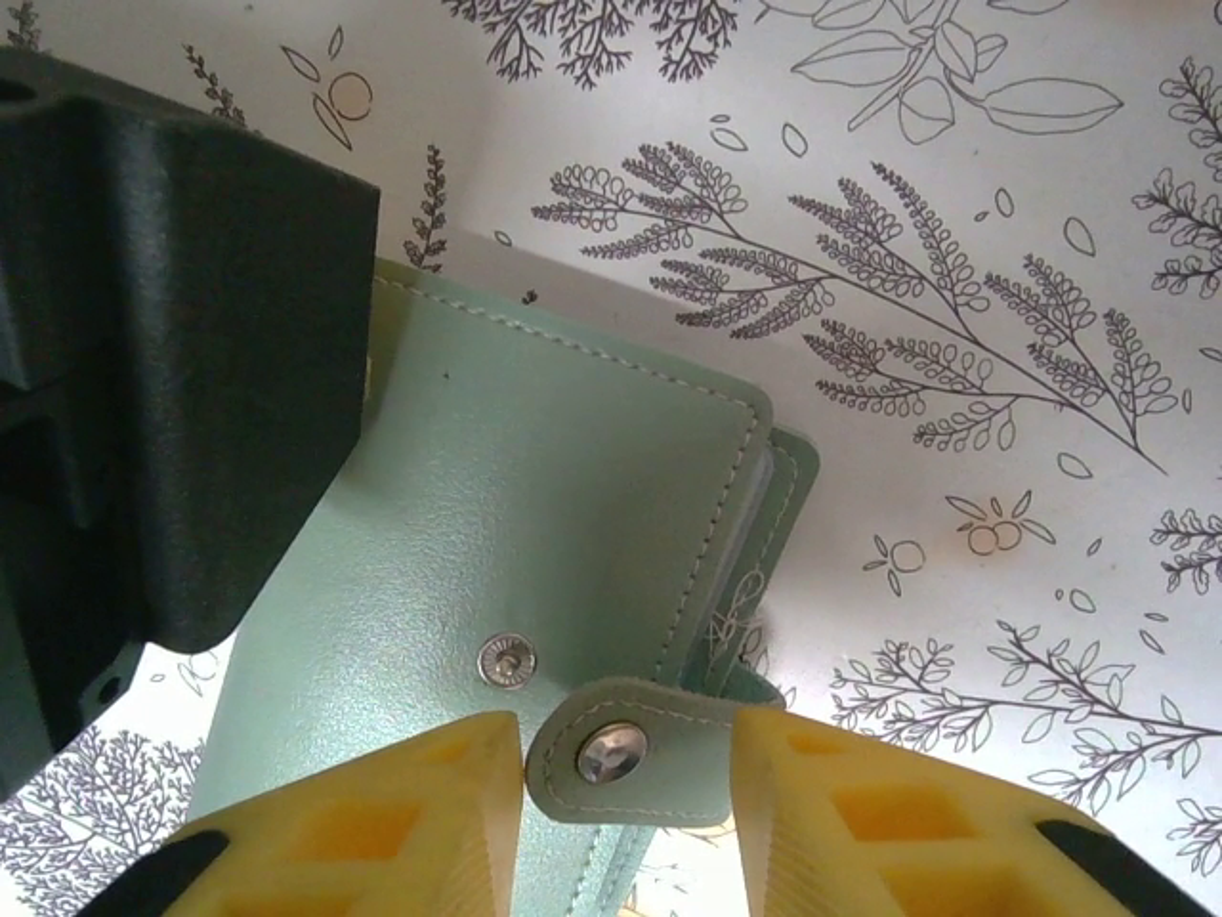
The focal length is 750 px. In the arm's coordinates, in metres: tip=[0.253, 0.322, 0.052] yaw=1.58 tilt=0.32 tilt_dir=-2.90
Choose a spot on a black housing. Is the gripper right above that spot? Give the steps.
Black housing: at (151, 383)
Spot straight below the gripper: (628, 719)
Gap right in the picture ≈ -0.041 m
Gap up in the picture ≈ 0.045 m
Picture right, in the arm's axes = (cos(yaw), sin(yaw)) = (cos(1.58), sin(1.58)) = (-0.009, 1.000)
Picture up, in the arm's axes = (-sin(yaw), cos(yaw)) = (-1.000, -0.009)
Move = gap right * picture right + gap up * picture up = -0.041 * (-0.009, 1.000) + 0.045 * (-1.000, -0.009) = (-0.045, -0.041) m
Goal = tip + move = (0.253, 0.322) + (-0.045, -0.041) = (0.208, 0.281) m
Length of the move = sqrt((-0.045)^2 + (-0.041)^2) = 0.061 m
Lined up (within 0.02 m)? 0.061 >= 0.02, so no
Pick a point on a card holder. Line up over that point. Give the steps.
Card holder: at (554, 516)
Spot straight below the gripper: (628, 719)
Gap right in the picture ≈ -0.011 m
Gap up in the picture ≈ 0.025 m
Picture right, in the arm's axes = (cos(yaw), sin(yaw)) = (cos(1.58), sin(1.58)) = (-0.009, 1.000)
Picture up, in the arm's axes = (-sin(yaw), cos(yaw)) = (-1.000, -0.009)
Move = gap right * picture right + gap up * picture up = -0.011 * (-0.009, 1.000) + 0.025 * (-1.000, -0.009) = (-0.025, -0.011) m
Goal = tip + move = (0.253, 0.322) + (-0.025, -0.011) = (0.228, 0.311) m
Length of the move = sqrt((-0.025)^2 + (-0.011)^2) = 0.027 m
Lined up before moving (within 0.02 m)? 0.027 >= 0.02, so no
